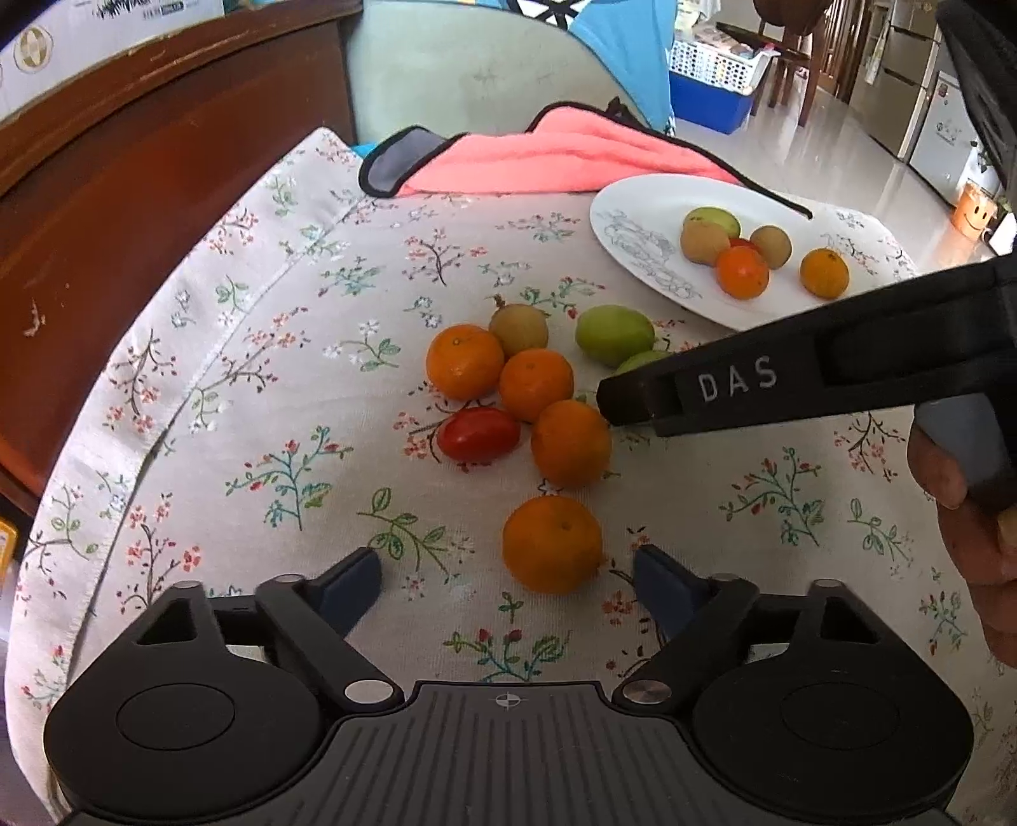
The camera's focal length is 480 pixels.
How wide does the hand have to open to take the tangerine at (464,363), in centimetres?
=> 3.1
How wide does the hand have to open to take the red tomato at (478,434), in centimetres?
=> 2.1
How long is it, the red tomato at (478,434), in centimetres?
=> 3.1
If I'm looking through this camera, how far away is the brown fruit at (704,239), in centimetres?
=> 24.4
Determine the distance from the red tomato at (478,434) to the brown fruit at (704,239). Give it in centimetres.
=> 18.3
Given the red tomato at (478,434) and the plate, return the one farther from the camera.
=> plate
